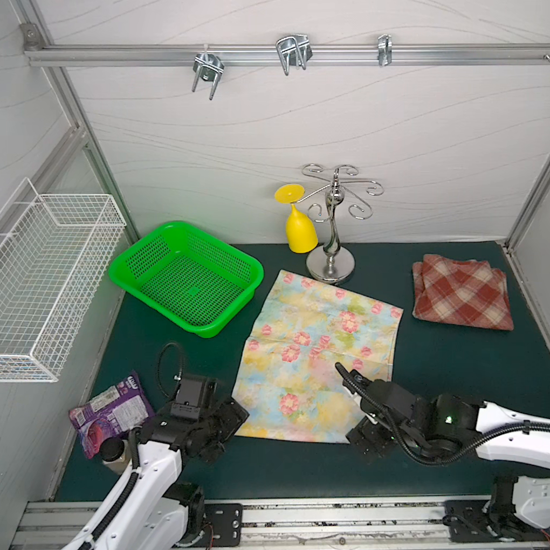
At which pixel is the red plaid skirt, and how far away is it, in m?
(467, 293), 1.089 m
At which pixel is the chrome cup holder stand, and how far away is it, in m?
(333, 262), 1.169 m
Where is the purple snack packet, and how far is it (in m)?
(104, 416), 0.861 m
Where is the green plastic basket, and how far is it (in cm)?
(194, 277), 114.7 cm
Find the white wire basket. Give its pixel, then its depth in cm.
(13, 308), 69.4 cm
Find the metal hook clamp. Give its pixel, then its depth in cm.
(384, 56), 80.1 cm
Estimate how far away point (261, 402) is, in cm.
90.9
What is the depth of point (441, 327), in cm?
106.2
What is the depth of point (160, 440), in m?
0.580
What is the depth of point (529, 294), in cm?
117.5
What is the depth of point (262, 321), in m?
1.053
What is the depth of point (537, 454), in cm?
48.4
